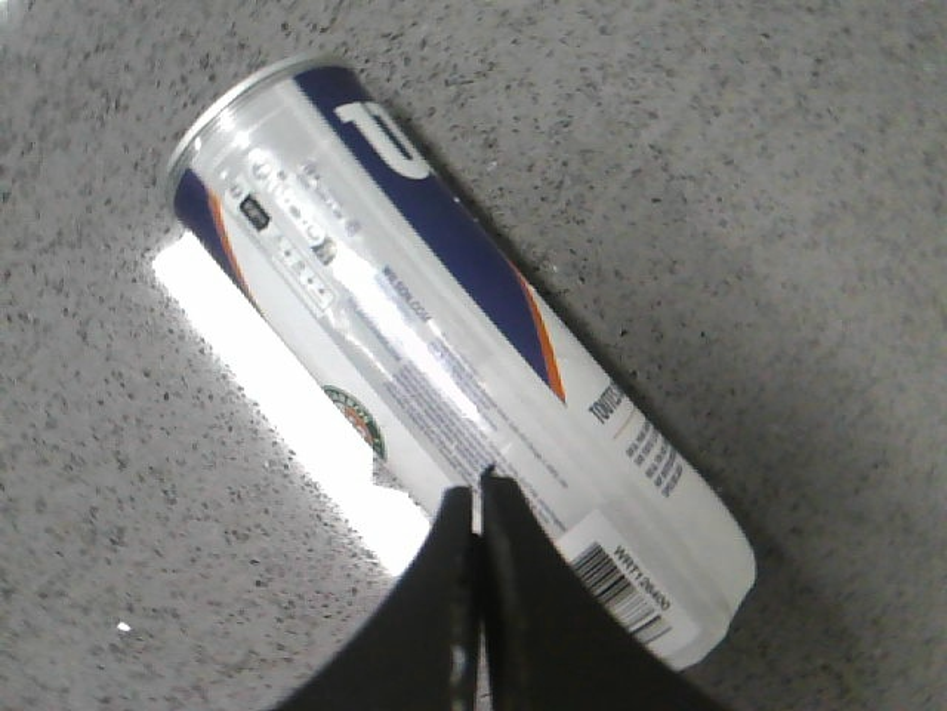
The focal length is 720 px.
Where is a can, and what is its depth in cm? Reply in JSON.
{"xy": [298, 178], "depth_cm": 19.4}
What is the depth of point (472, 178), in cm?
26.6
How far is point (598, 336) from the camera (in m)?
0.26
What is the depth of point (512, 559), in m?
0.09
